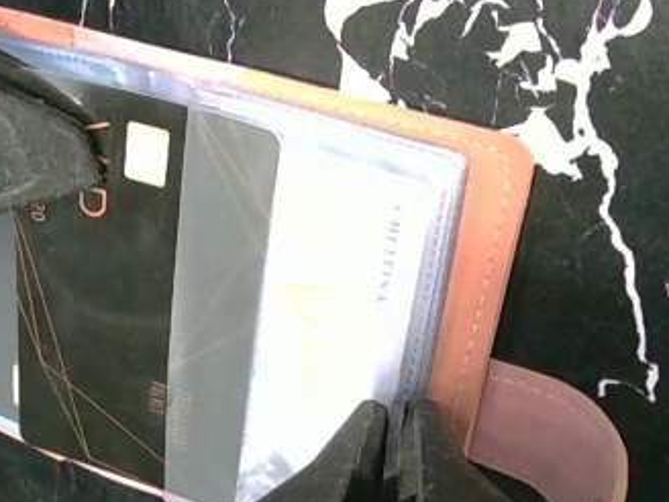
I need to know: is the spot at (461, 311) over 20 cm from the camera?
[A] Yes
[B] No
[B]
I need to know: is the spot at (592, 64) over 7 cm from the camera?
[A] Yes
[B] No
[A]
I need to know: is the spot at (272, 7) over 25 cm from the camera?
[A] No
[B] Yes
[A]
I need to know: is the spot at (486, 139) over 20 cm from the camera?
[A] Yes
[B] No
[B]
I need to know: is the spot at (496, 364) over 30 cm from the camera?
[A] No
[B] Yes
[A]
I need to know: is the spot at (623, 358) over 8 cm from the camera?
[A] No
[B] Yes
[B]
